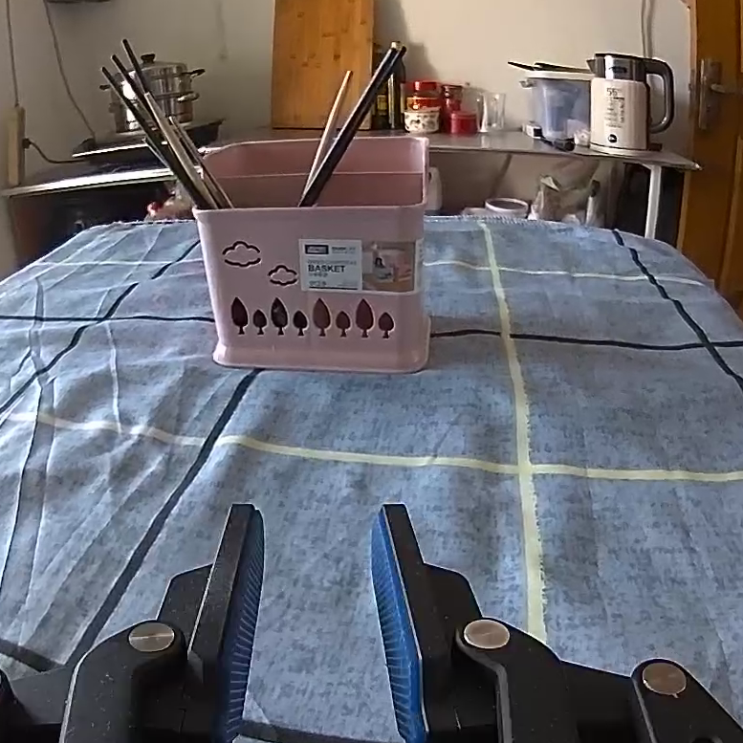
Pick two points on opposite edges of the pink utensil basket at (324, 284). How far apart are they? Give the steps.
True size ≈ 13.9 cm
Edges: (204, 256), (422, 254)
Apparent size = √((422 − 204)² + (256 − 254)²) = 218 px
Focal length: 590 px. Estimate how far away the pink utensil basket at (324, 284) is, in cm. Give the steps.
Depth = focal length × true size / apparent size = 590 × 13.9 / 218 = 37.6 cm
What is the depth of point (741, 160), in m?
1.126
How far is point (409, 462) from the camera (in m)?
0.296
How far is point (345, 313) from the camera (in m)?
0.375
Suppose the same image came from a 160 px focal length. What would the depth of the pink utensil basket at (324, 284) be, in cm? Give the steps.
Depth = focal length × true size / apparent size = 160 × 13.9 / 218 = 10.2 cm
